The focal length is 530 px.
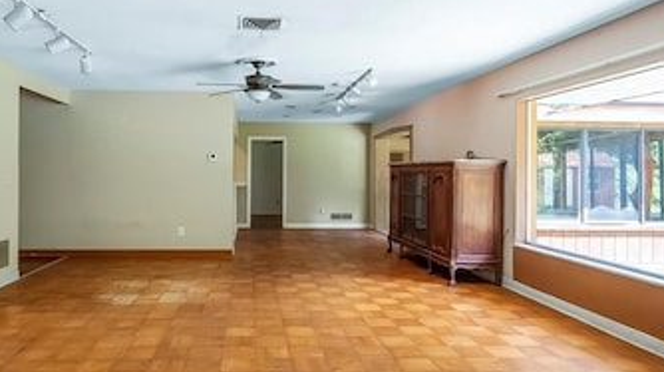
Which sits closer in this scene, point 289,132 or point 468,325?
point 468,325

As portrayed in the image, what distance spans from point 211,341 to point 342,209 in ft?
25.9

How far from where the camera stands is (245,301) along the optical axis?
179 inches

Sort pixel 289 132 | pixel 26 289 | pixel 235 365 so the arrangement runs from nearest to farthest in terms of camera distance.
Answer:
pixel 235 365 < pixel 26 289 < pixel 289 132

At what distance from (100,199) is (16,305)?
8.91 ft

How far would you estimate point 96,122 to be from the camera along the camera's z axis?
6.55 metres

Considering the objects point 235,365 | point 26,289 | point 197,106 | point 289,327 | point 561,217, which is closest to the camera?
point 235,365

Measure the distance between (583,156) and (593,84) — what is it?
193cm

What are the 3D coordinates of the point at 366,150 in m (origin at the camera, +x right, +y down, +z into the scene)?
(0.63, -0.72, 11.19)

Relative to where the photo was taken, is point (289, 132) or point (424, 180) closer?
point (424, 180)

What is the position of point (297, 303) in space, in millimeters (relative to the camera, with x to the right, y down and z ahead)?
(-328, 1019, 4536)

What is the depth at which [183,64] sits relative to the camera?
16.4 ft

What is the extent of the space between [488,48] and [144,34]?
9.20 ft

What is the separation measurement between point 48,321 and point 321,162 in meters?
7.70

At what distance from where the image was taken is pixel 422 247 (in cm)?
646

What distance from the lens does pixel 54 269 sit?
5.69m

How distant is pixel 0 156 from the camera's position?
4.54 meters

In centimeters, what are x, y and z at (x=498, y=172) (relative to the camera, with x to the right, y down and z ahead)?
(161, -13, 563)

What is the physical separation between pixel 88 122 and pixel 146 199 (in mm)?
1259

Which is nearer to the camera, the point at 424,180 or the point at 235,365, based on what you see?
the point at 235,365

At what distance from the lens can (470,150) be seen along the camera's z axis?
6.36m

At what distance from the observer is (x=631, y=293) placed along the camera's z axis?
3.87m

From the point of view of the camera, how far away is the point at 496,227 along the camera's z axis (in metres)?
5.71
